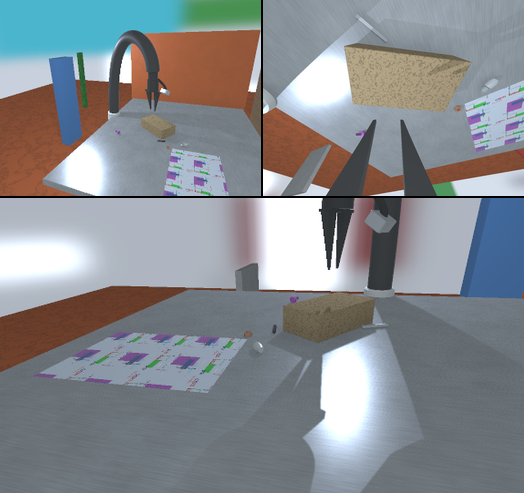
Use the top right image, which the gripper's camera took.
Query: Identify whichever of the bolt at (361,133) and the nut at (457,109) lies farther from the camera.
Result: I'd go with the bolt.
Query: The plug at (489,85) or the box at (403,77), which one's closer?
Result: The box sits closer.
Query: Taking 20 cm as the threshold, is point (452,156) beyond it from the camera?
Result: yes
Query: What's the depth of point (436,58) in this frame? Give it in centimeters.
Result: 13.7 cm or so.
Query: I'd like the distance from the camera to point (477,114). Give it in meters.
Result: Maybe 0.276 m.
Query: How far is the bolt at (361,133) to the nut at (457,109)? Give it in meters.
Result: Best guess: 0.296 m.
